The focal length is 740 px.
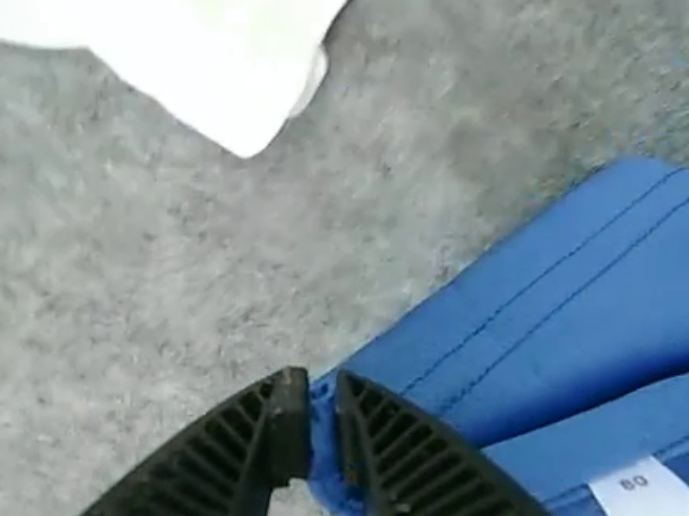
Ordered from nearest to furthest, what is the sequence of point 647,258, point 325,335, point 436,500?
point 436,500
point 647,258
point 325,335

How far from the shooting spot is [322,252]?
0.653 feet

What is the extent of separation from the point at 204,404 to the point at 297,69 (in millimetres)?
114

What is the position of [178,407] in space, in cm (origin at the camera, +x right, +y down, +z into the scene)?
(-5.0, 4.5, 22.5)

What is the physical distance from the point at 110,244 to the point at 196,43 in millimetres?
67

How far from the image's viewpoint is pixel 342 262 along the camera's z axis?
0.20 metres

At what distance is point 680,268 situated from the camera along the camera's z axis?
6.56 inches

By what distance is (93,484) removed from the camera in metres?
0.24

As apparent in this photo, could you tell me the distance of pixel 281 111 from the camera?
15.0 cm

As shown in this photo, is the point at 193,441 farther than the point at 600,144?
No

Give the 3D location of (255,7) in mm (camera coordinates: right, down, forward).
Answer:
(-18, -52, 153)

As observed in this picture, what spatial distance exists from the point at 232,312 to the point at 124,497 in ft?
0.38

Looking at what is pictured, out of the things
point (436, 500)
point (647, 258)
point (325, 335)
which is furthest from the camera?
point (325, 335)

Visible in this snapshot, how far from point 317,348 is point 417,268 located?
0.126ft

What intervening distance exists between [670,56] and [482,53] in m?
0.04

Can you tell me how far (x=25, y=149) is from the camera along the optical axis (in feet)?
0.59

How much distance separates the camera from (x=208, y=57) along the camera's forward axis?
0.15 meters

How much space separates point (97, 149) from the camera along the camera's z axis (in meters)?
0.18

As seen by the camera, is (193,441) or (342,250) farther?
(342,250)

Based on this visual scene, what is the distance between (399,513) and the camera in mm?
93

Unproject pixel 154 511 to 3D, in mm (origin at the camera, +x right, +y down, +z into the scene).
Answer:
(-23, 31, 92)

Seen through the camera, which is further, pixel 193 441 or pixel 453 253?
pixel 453 253

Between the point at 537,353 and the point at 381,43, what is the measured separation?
0.08m
